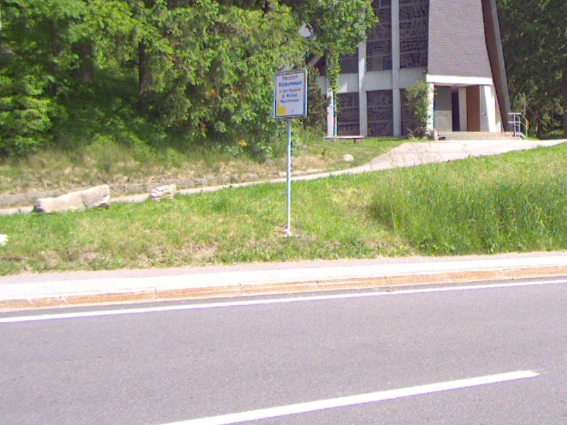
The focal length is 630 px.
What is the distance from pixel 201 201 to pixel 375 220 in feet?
10.5

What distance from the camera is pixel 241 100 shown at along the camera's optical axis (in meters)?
17.9

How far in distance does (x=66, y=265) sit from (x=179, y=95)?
27.0 ft

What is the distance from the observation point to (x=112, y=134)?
54.9ft

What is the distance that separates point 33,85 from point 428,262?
428 inches

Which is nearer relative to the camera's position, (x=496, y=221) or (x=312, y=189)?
(x=496, y=221)

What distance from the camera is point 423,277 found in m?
8.63

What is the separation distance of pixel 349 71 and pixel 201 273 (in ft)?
94.3

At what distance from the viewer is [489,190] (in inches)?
497

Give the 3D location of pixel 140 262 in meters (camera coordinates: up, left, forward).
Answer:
(-0.69, 2.06, 9.64)

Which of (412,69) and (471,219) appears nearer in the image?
(471,219)

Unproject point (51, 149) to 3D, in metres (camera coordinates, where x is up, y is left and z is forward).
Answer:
(1.44, 5.39, 15.49)

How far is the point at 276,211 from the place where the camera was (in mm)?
11661

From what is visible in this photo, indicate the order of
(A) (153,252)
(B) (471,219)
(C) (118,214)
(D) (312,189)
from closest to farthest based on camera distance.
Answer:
(A) (153,252)
(C) (118,214)
(B) (471,219)
(D) (312,189)

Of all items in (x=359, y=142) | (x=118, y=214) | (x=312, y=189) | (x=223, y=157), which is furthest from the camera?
(x=359, y=142)

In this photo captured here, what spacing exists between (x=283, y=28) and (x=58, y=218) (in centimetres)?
1232

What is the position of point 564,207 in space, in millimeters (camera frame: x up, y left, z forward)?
(102, -6011, 13067)

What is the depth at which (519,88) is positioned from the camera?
5285cm

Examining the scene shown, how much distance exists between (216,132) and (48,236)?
361 inches

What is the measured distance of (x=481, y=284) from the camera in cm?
813

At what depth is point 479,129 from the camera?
3122 centimetres

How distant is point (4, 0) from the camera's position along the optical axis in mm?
14416

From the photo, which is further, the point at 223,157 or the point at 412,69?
the point at 412,69
